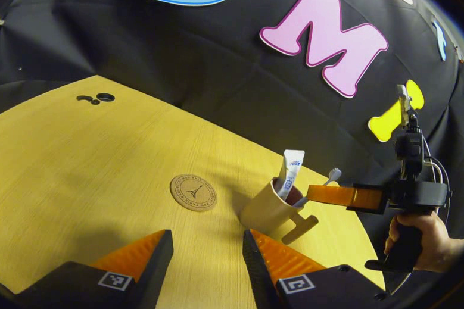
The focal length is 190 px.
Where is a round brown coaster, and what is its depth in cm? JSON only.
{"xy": [193, 192], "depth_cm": 32.5}
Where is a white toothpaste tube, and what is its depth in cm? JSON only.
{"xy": [292, 165], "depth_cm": 29.8}
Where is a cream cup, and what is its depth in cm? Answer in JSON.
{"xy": [269, 210], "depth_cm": 27.2}
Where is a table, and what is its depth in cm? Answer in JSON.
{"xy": [58, 168], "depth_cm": 22.2}
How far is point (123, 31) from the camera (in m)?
0.416
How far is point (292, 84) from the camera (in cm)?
48.1
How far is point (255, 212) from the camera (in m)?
0.292
